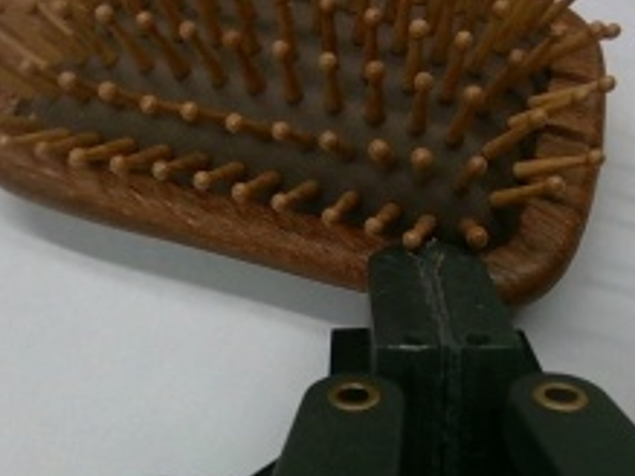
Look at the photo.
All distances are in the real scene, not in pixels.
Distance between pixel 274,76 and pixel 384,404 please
6.9 cm
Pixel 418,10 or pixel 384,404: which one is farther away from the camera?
pixel 418,10
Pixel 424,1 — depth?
11.8 cm
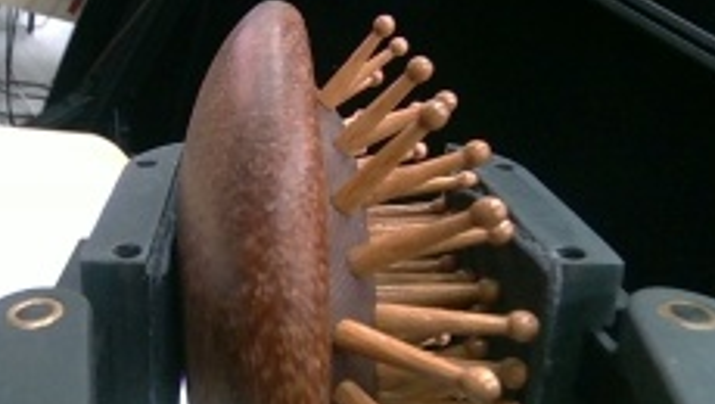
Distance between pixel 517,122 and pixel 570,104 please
9.0 cm
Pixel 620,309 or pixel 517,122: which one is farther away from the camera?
pixel 517,122
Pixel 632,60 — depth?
111.7 cm
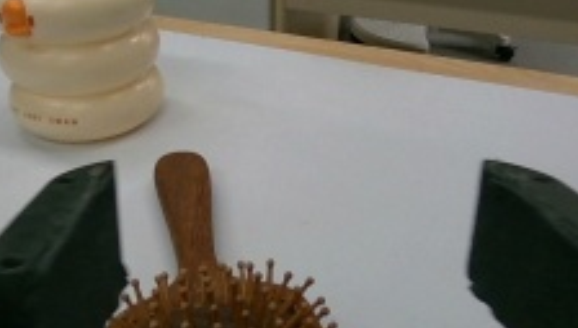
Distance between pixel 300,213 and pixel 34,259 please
22.9 cm
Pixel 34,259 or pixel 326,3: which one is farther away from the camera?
pixel 326,3
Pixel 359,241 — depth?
27.9 cm
